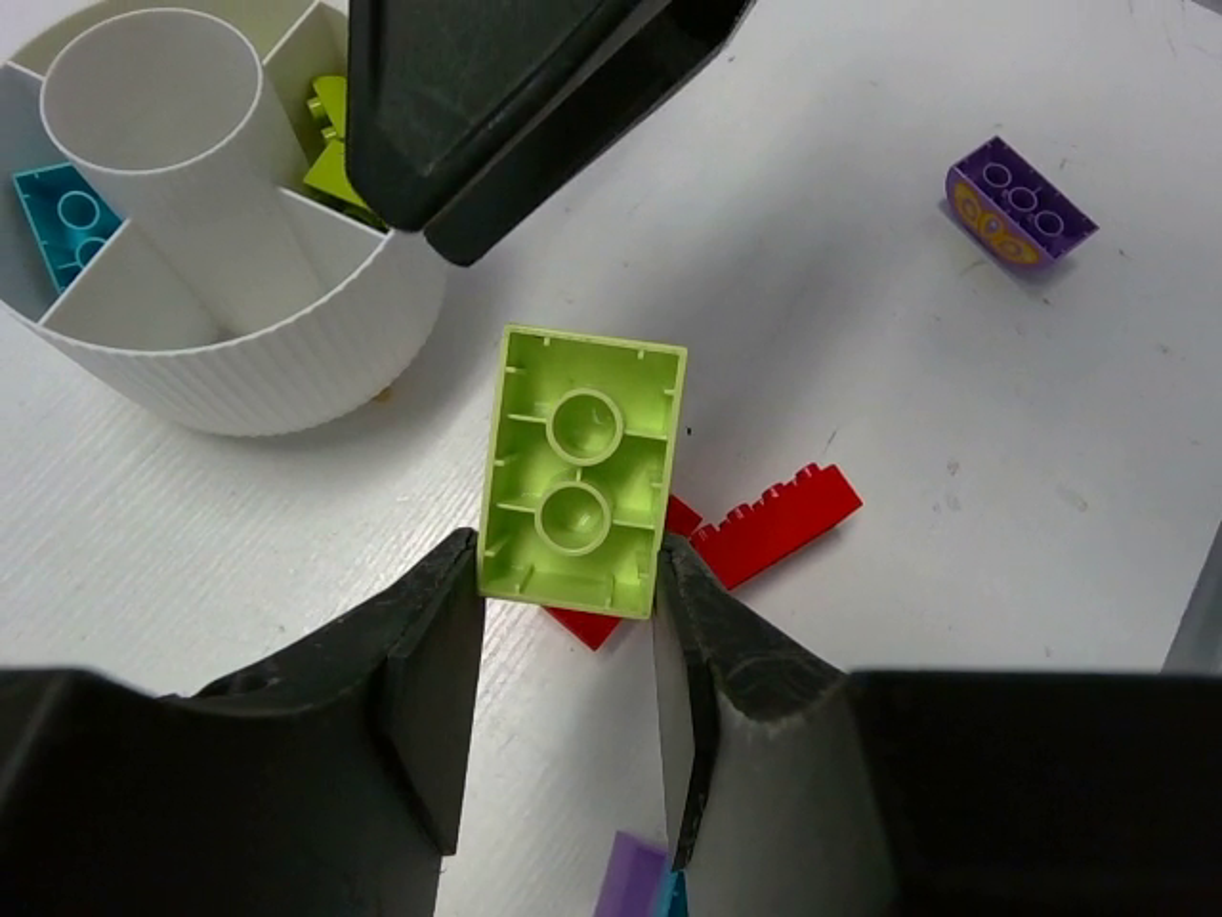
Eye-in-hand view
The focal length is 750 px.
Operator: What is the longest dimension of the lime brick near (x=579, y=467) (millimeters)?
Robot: 47 mm end to end.
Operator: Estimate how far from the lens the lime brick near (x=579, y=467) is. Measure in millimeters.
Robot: Its depth is about 133 mm.
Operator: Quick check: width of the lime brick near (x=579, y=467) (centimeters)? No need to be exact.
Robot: 3 cm, roughly.
